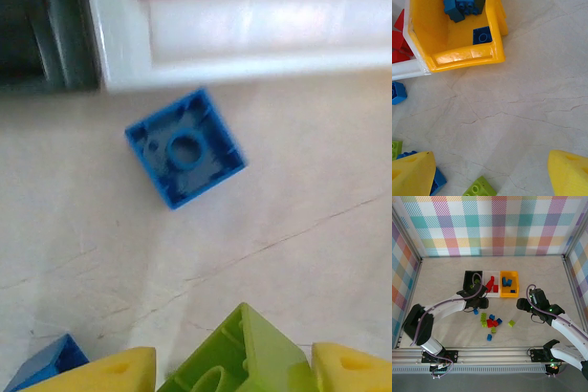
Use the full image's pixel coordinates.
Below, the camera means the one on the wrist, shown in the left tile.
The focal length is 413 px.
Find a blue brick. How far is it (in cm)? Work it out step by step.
Position in the image: (185, 148)
Opposite edges: (145, 171), (226, 127)
Size in the image = sqrt((226 - 145)**2 + (171 - 127)**2) = 92 px
Real size ~ 3.2 cm
Depth = focal length * real size / size in the image = 413 * 3.2 / 92 = 14.4 cm
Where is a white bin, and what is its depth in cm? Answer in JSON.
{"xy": [265, 27], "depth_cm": 12.9}
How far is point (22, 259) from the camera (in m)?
0.152
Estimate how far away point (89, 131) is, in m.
0.156
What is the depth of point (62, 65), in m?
0.119
